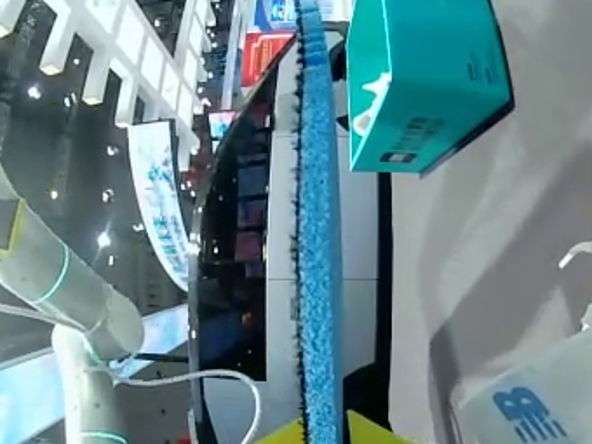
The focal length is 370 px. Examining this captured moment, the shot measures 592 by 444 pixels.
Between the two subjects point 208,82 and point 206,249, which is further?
point 208,82

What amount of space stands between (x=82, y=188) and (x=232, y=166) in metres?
4.391

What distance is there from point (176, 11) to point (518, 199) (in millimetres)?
9230

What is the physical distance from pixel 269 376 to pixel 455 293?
2.295m

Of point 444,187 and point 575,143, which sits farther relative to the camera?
point 444,187

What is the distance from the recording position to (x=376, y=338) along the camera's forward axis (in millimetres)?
2524

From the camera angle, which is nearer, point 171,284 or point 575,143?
point 575,143

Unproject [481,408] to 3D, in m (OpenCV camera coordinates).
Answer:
(0.060, 0.060, 0.098)

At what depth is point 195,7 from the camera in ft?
24.970

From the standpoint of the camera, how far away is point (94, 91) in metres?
5.722

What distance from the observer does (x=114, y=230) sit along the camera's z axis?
666.1 centimetres

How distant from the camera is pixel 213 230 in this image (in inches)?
110.77

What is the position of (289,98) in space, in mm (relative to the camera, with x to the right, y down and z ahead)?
(-61, -970, 2784)

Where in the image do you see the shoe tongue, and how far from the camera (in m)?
(585, 375), 0.085 m

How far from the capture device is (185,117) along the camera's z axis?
7.508 m

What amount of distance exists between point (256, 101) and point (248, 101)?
7.2 centimetres

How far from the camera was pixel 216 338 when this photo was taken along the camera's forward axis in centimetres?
272.0

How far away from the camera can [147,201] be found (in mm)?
6686
